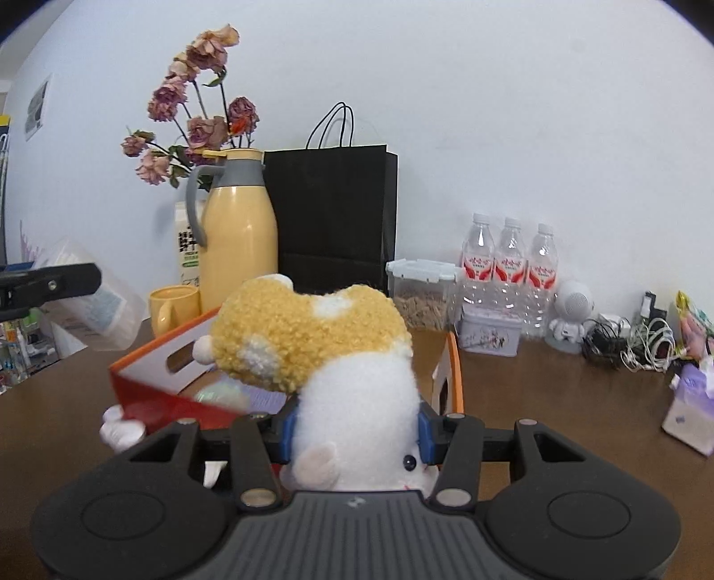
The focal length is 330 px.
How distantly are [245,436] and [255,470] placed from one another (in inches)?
0.70

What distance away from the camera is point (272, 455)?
0.091 m

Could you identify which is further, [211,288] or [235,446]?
[211,288]

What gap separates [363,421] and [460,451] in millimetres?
37

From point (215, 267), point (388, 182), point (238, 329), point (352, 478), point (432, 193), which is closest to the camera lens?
point (352, 478)

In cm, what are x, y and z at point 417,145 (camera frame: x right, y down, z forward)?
(11.7, -34.6, 57.9)

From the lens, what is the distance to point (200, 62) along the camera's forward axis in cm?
35.3

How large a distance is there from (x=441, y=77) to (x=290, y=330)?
65.1 centimetres

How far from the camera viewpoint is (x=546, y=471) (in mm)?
59

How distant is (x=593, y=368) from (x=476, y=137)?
0.481 metres

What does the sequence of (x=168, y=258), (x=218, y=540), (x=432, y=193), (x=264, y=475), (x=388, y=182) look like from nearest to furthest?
1. (x=218, y=540)
2. (x=264, y=475)
3. (x=388, y=182)
4. (x=432, y=193)
5. (x=168, y=258)

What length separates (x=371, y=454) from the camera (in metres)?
0.096

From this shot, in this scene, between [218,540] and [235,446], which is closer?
[218,540]

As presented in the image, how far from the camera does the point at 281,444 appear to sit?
0.092 metres

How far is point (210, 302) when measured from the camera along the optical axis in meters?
0.509

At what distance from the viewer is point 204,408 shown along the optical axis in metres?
0.234

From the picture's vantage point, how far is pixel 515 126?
1.669ft

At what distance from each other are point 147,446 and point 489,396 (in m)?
0.402

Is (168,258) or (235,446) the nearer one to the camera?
(235,446)

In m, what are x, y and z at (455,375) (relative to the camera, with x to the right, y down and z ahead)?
(0.091, 0.050, 0.297)

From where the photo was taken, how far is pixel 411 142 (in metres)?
0.580

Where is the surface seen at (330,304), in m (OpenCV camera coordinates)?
(-0.012, -0.007, 0.142)

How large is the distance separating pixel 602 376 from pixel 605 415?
0.455ft
